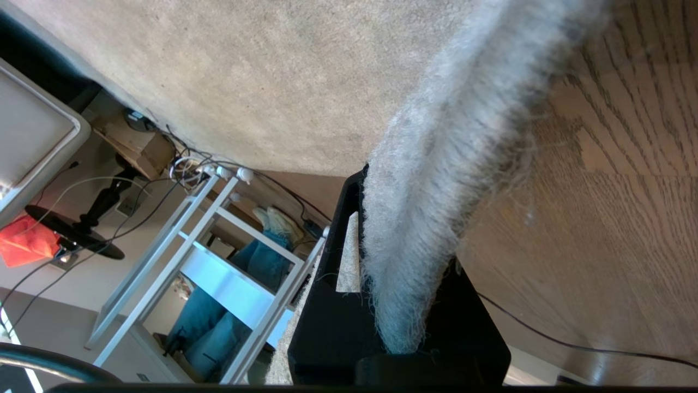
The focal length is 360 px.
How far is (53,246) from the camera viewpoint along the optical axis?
155.4cm

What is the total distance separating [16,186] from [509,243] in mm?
1403

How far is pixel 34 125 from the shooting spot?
107.4cm

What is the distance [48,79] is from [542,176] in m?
1.482

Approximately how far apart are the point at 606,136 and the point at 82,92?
1.469 meters

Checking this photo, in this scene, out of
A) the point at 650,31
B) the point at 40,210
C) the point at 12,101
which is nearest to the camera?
the point at 650,31

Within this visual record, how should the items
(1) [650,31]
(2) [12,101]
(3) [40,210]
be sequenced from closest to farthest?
(1) [650,31] < (2) [12,101] < (3) [40,210]

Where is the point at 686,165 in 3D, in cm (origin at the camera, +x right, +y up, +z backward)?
(26.5, 3.1, -27.5)

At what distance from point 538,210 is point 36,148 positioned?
138.7cm

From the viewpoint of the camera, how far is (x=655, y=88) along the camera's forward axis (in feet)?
0.768

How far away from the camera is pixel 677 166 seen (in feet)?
0.916

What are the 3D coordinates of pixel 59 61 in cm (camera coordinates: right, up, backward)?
(-95.5, 47.4, -115.2)

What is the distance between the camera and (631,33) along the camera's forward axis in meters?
0.216

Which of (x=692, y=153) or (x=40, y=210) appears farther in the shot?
(x=40, y=210)

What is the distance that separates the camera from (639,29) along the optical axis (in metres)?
0.212

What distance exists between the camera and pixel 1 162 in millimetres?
1061

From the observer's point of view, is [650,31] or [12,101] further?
[12,101]

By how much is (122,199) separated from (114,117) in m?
0.578

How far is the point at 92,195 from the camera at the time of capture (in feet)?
5.339

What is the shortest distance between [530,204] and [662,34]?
0.839ft

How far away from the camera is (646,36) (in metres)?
0.213

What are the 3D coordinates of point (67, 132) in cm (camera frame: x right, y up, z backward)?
(-90.1, 23.1, -112.1)

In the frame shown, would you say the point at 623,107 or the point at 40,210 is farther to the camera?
the point at 40,210
